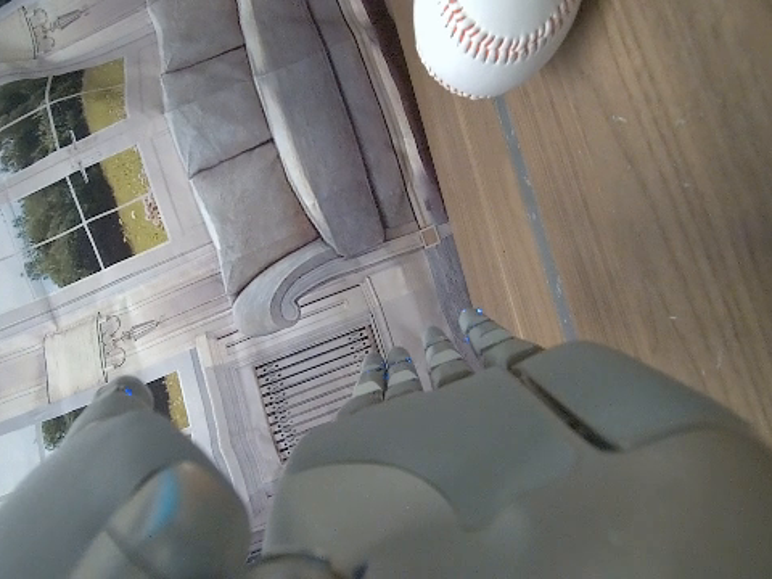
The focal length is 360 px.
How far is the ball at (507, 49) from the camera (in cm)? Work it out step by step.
Physical span ≈ 5.9 cm
Opposite edges: (417, 49), (557, 49)
Apparent span = 557 − 417 = 140 px
Depth = focal length × physical span ÷ apparent span = 360 × 5.9 ÷ 140 = 15.2 cm
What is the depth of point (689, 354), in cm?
14.8
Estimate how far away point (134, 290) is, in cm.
57.7
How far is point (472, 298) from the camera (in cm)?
49.5
